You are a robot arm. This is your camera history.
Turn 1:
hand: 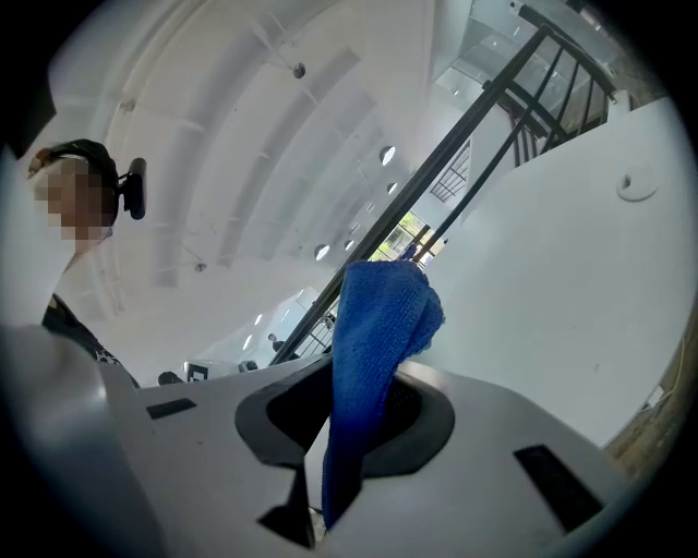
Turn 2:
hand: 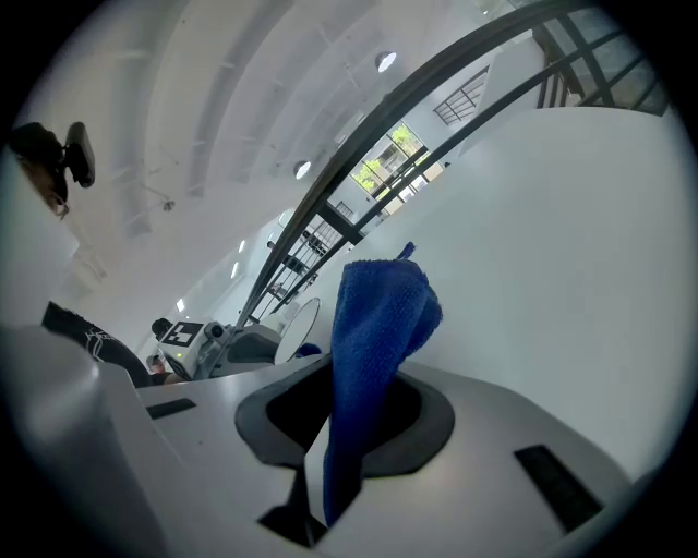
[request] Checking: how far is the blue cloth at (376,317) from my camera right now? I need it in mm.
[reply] The z-distance from the camera to the blue cloth at (376,317) is 83 millimeters.
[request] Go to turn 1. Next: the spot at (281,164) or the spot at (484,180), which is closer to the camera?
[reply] Of the two, the spot at (281,164) and the spot at (484,180), the one nearest the camera is the spot at (484,180).
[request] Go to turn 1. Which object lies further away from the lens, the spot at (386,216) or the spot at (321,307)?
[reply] Seen from the camera, of the spot at (386,216) and the spot at (321,307) the further one is the spot at (321,307).
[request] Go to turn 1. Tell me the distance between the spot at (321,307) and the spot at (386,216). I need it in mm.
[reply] Between the spot at (321,307) and the spot at (386,216), the distance is 584 millimeters.
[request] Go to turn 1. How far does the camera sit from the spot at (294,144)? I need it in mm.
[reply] Relative to the camera, the spot at (294,144) sits at a depth of 2985 millimeters.
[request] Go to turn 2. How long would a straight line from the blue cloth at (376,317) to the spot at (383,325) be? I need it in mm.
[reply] Taking depth into account, the blue cloth at (376,317) and the spot at (383,325) are 6 millimeters apart.
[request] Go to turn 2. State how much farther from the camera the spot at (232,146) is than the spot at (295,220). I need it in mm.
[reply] The distance from the camera to the spot at (232,146) exceeds that to the spot at (295,220) by 1881 millimeters.
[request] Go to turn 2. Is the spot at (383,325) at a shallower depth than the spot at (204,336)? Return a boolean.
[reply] true
